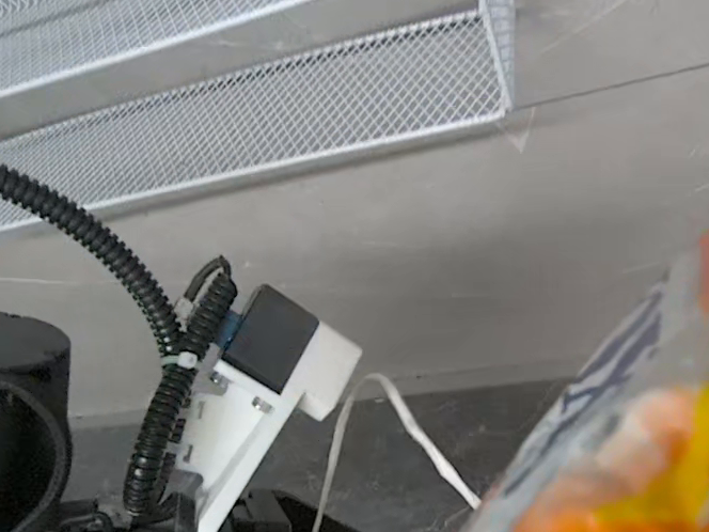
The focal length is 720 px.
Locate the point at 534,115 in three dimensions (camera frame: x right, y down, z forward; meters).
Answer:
(0.126, -0.095, 0.502)

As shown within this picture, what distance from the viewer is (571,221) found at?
0.547m

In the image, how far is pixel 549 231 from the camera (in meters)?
0.557

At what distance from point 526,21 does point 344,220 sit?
204 millimetres

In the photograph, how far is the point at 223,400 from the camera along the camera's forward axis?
0.252 meters

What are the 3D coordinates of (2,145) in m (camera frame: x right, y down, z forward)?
(-0.262, -0.080, 0.578)

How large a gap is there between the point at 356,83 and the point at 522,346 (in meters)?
0.296

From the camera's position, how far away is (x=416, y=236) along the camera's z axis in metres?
0.585

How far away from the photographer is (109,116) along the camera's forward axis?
53.5 cm

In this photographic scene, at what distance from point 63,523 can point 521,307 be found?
43.7 centimetres

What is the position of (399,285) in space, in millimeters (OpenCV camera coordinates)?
(40, 19, 619)

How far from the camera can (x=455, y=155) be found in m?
0.534

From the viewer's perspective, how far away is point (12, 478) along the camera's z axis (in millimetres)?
212

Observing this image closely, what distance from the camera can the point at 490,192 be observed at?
547 mm

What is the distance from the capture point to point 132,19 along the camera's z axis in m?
0.411
